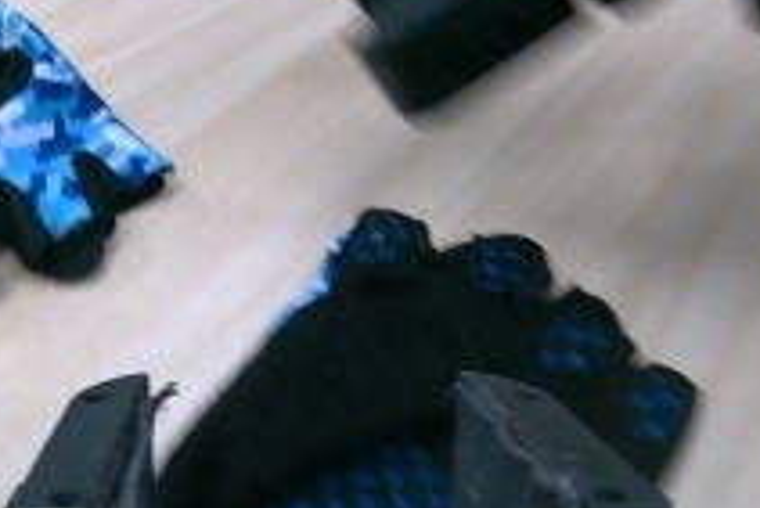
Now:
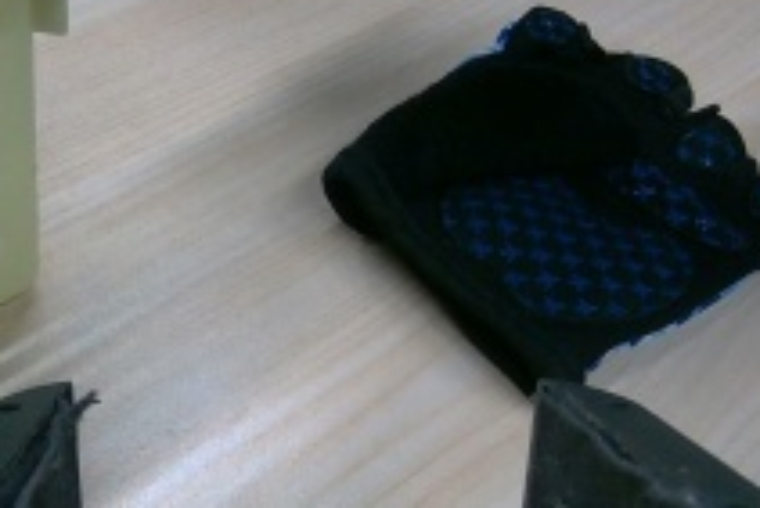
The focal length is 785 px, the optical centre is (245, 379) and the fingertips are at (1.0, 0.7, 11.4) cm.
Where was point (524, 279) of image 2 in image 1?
out of view
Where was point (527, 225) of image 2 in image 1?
out of view
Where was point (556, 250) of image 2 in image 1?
out of view
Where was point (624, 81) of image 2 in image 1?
[470, 286]
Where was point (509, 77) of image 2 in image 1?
[333, 331]
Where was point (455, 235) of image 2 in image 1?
out of view
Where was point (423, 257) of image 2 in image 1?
out of view
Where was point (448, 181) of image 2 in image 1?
[272, 487]
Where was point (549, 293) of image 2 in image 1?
out of view
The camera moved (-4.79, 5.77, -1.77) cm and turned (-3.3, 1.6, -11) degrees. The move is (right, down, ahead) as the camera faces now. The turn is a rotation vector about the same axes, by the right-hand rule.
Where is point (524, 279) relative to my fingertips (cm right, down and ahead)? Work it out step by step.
Same point in image 1: out of view, so can't triangulate
Estimated depth ≈ 16.3 cm
Right of the camera = (x - centre x) * depth / focal length = (524 - 245) * 16.3 / 785 = 5.8 cm
Down from the camera = (y - centre y) * depth / focal length = (279 - 379) * 16.3 / 785 = -2.1 cm
From the fingertips = (right, down, depth) - fingertips = (5.8, -2.1, 16.3) - (1.0, 0.7, 11.4) = (4.8, -2.8, 4.9) cm
If I closed now, would that point be between the fingertips? no
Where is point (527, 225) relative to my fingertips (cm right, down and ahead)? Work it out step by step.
Same point in image 1: out of view, so can't triangulate
Estimated depth ≈ 17.2 cm
Right of the camera = (x - centre x) * depth / focal length = (527 - 245) * 17.2 / 785 = 6.2 cm
Down from the camera = (y - centre y) * depth / focal length = (225 - 379) * 17.2 / 785 = -3.4 cm
From the fingertips = (right, down, depth) - fingertips = (6.2, -3.4, 17.2) - (1.0, 0.7, 11.4) = (5.2, -4.1, 5.8) cm
If I closed now, would that point be between the fingertips? no
